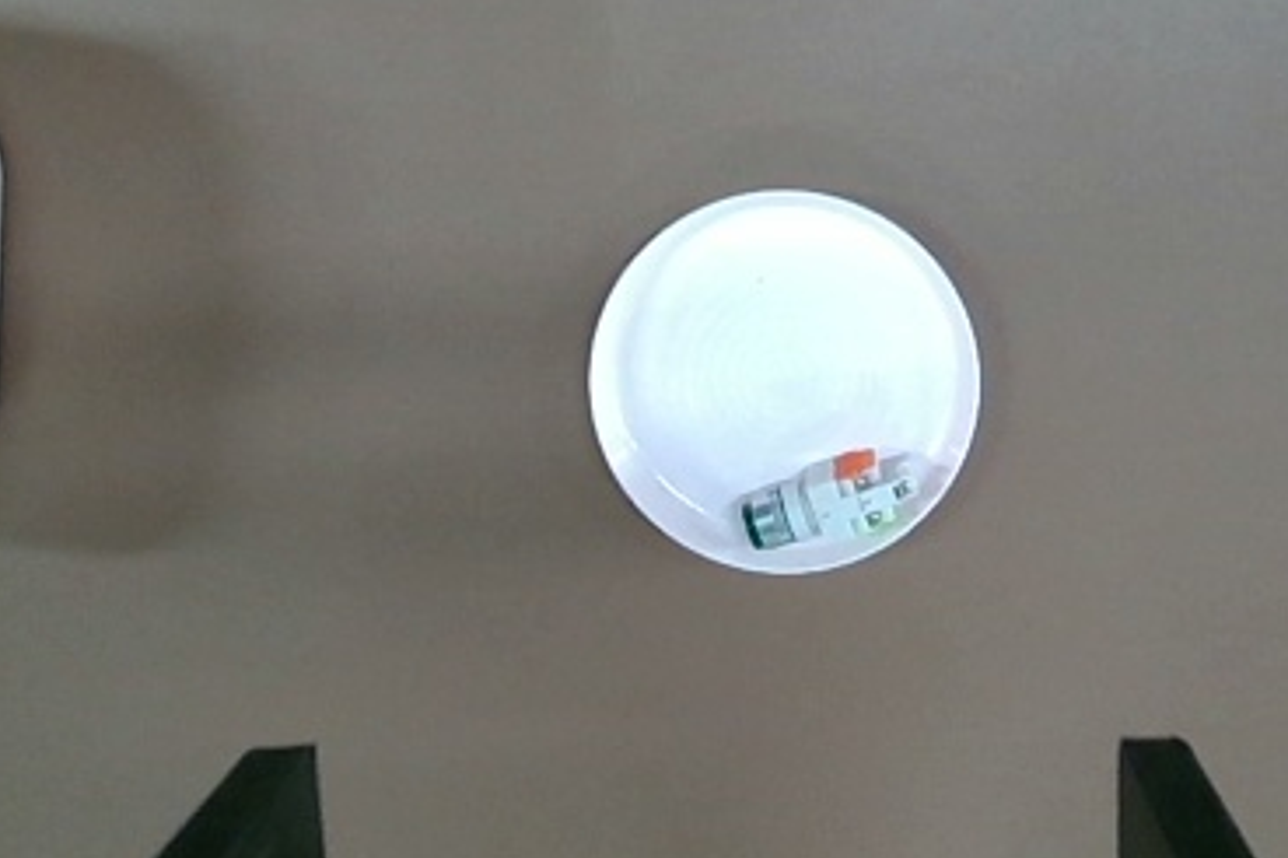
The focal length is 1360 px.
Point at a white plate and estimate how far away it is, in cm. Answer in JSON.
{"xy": [782, 330], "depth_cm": 65.2}
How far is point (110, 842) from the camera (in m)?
0.698
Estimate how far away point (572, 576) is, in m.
0.674
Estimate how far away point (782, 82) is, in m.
0.641
